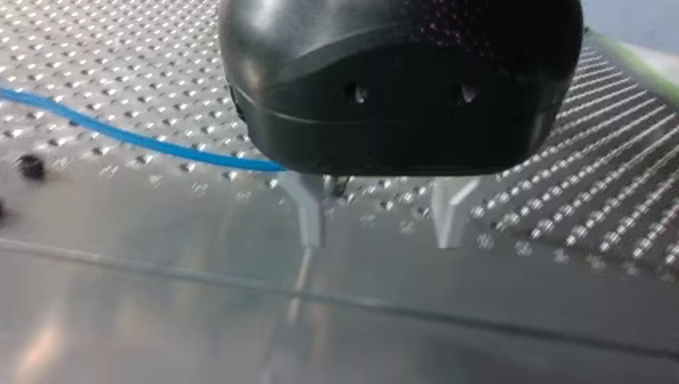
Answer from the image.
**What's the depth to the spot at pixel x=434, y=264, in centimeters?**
21.7 centimeters

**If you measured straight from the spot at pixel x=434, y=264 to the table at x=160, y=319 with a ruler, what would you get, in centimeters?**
11.6 centimeters

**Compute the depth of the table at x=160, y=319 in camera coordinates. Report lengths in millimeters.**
161 millimeters

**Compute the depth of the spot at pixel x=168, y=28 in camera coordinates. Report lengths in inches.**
15.0 inches

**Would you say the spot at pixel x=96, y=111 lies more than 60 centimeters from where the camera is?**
no

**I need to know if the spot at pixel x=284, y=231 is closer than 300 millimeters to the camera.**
yes

